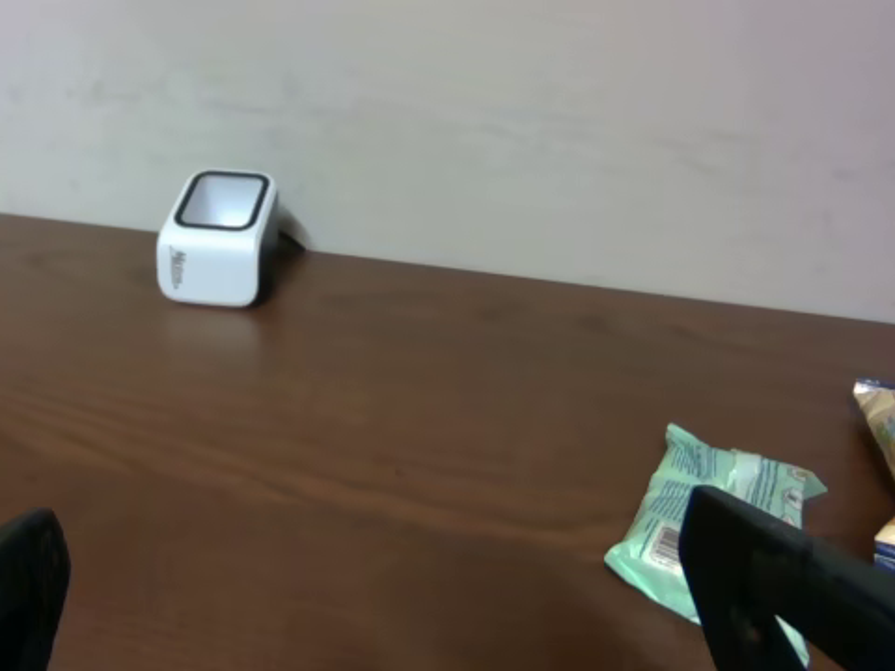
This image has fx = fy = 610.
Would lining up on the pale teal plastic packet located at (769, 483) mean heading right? yes
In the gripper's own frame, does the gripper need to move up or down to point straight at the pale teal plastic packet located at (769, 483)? down
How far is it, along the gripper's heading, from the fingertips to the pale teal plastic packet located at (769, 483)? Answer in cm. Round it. ~17 cm
